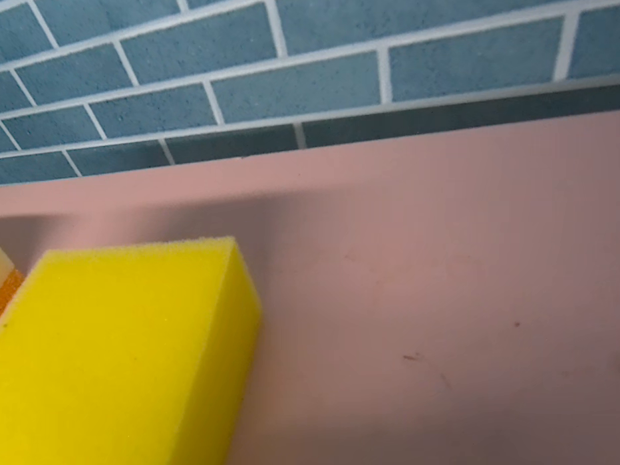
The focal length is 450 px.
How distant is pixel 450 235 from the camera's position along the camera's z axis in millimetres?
147

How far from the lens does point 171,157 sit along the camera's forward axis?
0.406 meters

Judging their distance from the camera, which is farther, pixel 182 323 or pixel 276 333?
pixel 276 333

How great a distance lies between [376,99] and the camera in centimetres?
33.5

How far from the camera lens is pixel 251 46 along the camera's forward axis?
0.324 meters

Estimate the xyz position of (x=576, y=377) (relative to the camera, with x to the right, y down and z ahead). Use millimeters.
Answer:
(57, 31, 113)

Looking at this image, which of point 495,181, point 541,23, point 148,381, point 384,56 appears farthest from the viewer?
point 384,56

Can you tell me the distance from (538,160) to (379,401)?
8.9 cm

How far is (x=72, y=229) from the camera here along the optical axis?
0.626 ft

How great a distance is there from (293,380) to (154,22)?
0.947 feet

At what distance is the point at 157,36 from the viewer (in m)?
0.330

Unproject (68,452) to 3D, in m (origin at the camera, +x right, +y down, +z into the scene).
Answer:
(-0.052, 0.045, 0.084)

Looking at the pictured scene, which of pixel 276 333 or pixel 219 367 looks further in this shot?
pixel 276 333

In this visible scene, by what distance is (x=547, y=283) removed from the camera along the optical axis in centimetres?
13.1

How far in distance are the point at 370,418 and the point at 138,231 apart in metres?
0.117

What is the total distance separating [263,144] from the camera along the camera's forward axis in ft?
1.237

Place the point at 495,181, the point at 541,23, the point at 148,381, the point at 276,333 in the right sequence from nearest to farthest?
the point at 148,381 → the point at 276,333 → the point at 495,181 → the point at 541,23

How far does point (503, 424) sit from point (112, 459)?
0.280 feet

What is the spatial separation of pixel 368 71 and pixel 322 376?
0.793 ft

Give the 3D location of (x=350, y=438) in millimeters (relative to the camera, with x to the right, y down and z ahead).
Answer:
(9, 47, 109)

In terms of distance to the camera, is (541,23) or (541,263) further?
(541,23)

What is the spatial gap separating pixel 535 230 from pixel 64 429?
13.3 cm

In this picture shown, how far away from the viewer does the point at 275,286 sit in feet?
0.479
